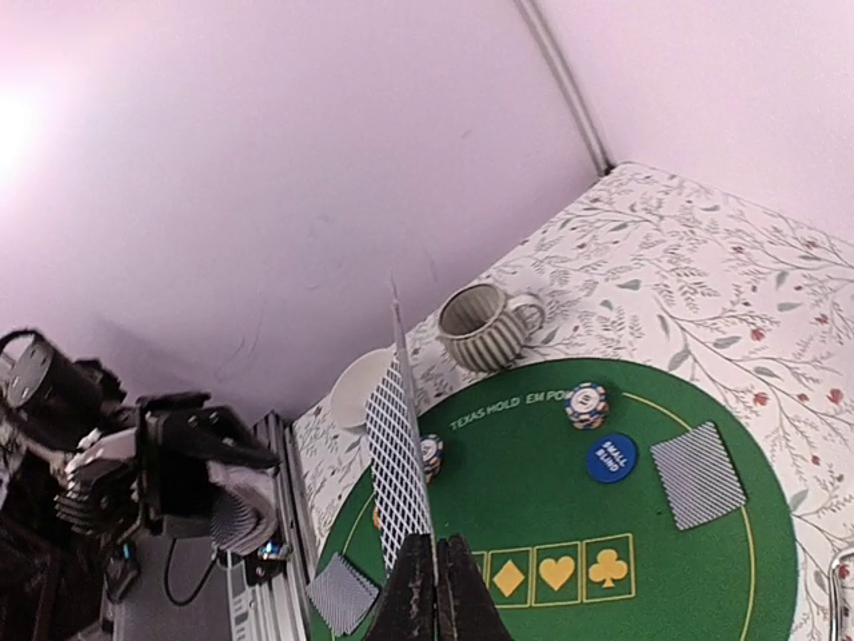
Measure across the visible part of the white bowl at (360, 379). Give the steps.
True size ≈ 10.6 cm
Edges: (339, 424), (373, 351)
Apparent size = √((373 - 339)² + (424 - 351)²) = 81 px
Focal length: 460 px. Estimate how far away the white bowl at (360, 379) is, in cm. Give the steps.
Distance = focal length · true size / apparent size = 460 · 10.6 / 81 = 60.2 cm
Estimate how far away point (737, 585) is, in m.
0.24
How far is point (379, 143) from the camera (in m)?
0.62
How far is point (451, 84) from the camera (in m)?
0.61
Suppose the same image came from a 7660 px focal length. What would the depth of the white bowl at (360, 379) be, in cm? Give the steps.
Distance = focal length · true size / apparent size = 7660 · 10.6 / 81 = 1002.4 cm
